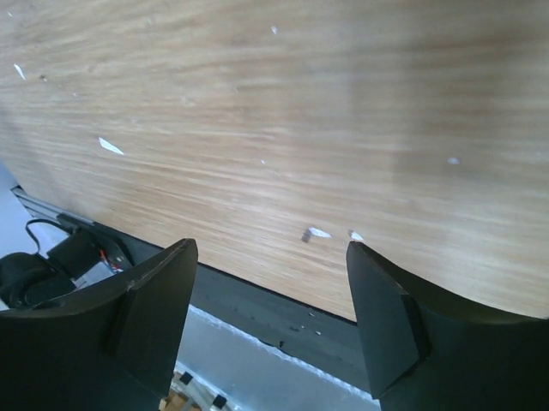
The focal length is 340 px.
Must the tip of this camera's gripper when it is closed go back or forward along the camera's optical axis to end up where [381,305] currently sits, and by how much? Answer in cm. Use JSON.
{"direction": "back", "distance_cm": 4.9}

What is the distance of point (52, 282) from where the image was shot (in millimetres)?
470

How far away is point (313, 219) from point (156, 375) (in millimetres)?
146

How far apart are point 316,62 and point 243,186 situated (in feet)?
0.371

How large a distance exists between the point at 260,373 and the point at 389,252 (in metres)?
0.376

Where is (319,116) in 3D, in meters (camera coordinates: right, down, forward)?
(0.023, -0.046, 0.174)

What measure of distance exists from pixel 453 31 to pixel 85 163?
39.8 cm

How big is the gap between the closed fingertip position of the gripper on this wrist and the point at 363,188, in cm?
6.9

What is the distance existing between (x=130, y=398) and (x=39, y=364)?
37 mm

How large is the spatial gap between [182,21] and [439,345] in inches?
7.73

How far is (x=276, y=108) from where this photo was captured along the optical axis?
0.187 m

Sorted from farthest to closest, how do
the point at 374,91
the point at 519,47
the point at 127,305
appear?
the point at 374,91 → the point at 519,47 → the point at 127,305

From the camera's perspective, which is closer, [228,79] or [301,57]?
[301,57]

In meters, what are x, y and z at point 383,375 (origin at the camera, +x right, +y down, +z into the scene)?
(0.032, 0.051, 0.099)

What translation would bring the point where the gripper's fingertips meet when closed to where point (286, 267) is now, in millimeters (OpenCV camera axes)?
(11, 35, 134)

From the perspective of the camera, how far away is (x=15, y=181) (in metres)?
0.707

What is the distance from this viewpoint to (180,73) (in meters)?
0.212

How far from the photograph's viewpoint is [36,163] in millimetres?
507

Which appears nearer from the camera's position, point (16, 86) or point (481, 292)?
point (481, 292)

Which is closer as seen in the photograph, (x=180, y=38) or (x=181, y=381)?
(x=180, y=38)

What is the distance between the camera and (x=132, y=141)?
0.298m

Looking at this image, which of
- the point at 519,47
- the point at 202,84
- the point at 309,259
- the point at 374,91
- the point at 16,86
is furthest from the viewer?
the point at 16,86

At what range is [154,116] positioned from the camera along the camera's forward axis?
25.7 centimetres

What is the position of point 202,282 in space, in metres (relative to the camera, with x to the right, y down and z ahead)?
(-0.090, 0.095, 0.408)

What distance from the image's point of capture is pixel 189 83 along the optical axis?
213mm

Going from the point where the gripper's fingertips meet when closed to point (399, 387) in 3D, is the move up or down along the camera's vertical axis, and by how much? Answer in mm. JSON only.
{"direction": "down", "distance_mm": 29}

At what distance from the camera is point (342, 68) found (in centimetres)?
15.1
